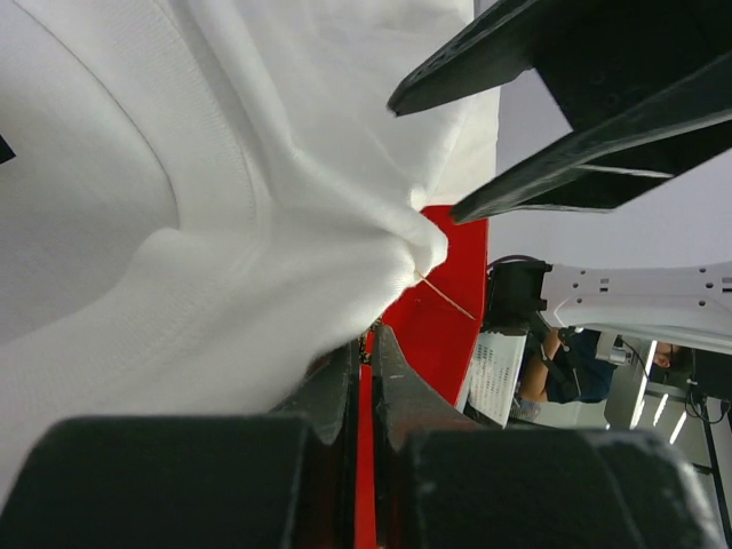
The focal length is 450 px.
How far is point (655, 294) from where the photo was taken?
44.6 centimetres

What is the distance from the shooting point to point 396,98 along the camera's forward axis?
5.34 inches

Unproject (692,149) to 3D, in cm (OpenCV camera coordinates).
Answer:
(10.5, -4.2, 14.6)

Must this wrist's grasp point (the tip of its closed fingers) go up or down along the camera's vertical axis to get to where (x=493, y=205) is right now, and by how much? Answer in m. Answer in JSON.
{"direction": "up", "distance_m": 0.040}

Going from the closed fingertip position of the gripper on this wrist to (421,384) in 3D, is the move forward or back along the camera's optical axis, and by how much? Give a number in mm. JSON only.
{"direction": "back", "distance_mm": 55}

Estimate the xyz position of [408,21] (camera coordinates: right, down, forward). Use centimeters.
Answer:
(2.9, -20.6, 35.8)

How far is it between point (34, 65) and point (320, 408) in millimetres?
125

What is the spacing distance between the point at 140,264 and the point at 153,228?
0.017 metres

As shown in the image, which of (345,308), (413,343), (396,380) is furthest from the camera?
(413,343)

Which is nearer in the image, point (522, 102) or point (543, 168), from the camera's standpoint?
point (543, 168)

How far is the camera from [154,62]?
155 mm

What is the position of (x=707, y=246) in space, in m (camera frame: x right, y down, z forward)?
(0.534, -0.048, 0.707)

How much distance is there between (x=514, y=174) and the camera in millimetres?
129

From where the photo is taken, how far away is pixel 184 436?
3.3cm

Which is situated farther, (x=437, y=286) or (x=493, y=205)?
(x=437, y=286)

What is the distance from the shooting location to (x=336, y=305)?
0.415 ft

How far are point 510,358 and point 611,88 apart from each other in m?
0.904

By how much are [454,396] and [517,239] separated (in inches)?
19.58

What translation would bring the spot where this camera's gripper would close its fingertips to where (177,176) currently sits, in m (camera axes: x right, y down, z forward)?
(-0.072, -0.056, 0.019)

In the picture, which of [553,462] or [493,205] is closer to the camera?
[553,462]

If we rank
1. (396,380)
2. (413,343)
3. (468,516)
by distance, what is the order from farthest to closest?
1. (413,343)
2. (396,380)
3. (468,516)

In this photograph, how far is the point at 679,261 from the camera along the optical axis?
0.738 meters

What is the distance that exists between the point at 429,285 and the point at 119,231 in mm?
382

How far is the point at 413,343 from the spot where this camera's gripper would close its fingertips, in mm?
336

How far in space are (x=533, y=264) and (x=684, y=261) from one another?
0.381m

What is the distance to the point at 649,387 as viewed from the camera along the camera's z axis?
1.055m

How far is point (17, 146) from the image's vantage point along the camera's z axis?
12.1 cm
